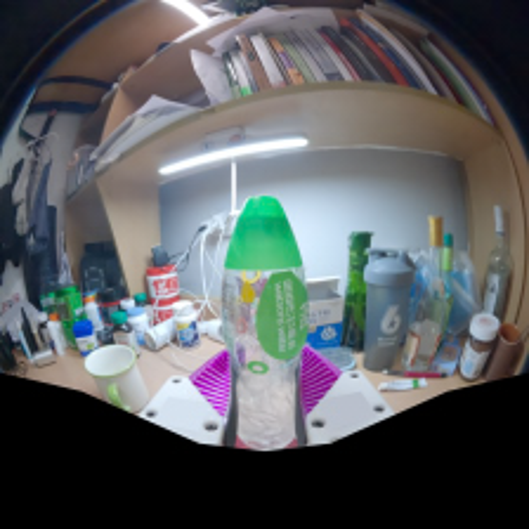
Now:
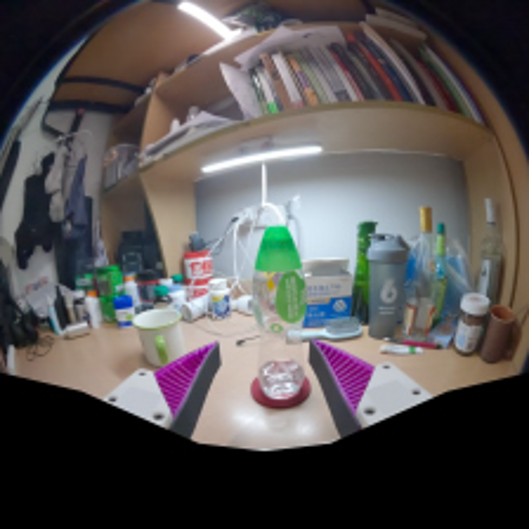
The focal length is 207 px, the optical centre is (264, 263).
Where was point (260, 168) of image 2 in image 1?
[230, 167]
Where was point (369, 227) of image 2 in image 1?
[364, 239]
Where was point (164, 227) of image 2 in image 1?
[123, 240]
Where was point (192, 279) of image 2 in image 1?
[156, 299]
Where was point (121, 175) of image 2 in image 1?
[81, 181]
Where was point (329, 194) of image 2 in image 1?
[311, 198]
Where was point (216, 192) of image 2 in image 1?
[183, 197]
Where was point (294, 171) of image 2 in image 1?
[270, 171]
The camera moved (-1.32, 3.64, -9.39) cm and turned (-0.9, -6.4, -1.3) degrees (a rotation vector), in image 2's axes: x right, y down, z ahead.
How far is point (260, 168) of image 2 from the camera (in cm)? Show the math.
Match in image 1: (230, 167)
Lens distortion: too large to triangulate
Depth by eye ≈ 73.5 cm
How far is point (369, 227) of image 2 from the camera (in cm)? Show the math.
Match in image 1: (364, 239)
Lens distortion: too large to triangulate
Depth by eye ≈ 43.7 cm
